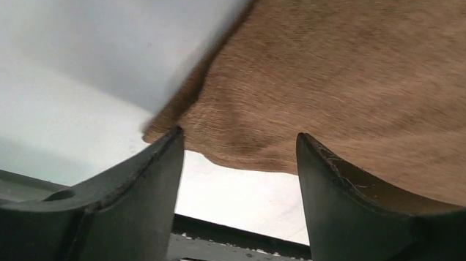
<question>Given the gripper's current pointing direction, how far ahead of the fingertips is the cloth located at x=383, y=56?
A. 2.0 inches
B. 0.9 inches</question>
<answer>B.</answer>
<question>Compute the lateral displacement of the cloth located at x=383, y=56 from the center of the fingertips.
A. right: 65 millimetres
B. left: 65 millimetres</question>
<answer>A.</answer>
